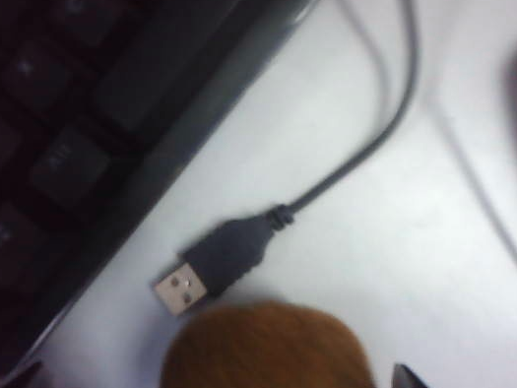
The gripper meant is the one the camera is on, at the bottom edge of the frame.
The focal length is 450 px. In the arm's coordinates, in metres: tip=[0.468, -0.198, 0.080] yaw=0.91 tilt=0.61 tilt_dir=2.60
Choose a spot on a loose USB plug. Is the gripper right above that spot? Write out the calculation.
Loose USB plug: pixel (205, 268)
Where the gripper would land: (226, 356)
Gap right in the image ≈ -0.011 m
Gap up in the image ≈ 0.018 m
Image right, in the arm's axes = (cos(yaw), sin(yaw)) = (cos(0.91), sin(0.91)) = (0.614, 0.790)
Image up, in the arm's axes = (-sin(yaw), cos(yaw)) = (-0.790, 0.614)
Move = gap right × image right + gap up × image up = -0.011 × (0.614, 0.790) + 0.018 × (-0.790, 0.614) = (-0.021, 0.002) m
Goal = tip + move = (0.468, -0.198) + (-0.021, 0.002) = (0.447, -0.196) m
Distance to move = √((-0.021)² + 0.002²) = 0.021 m
Lined up (within 0.02 m)? 0.021 ≥ 0.02, so no
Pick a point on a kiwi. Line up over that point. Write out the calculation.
Kiwi: pixel (268, 368)
Where the gripper would land: (226, 356)
Gap right in the image ≈ 0.010 m
Gap up in the image ≈ -0.002 m
Image right, in the arm's axes = (cos(yaw), sin(yaw)) = (cos(0.91), sin(0.91)) = (0.614, 0.790)
Image up, in the arm's axes = (-sin(yaw), cos(yaw)) = (-0.790, 0.614)
Move = gap right × image right + gap up × image up = 0.010 × (0.614, 0.790) + (-0.002) × (-0.790, 0.614) = (0.008, 0.007) m
Goal = tip + move = (0.468, -0.198) + (0.008, 0.007) = (0.476, -0.191) m
Distance to move = √(0.008² + 0.007²) = 0.011 m
Already lined up (within 0.02 m)? 0.011 < 0.02, so yes
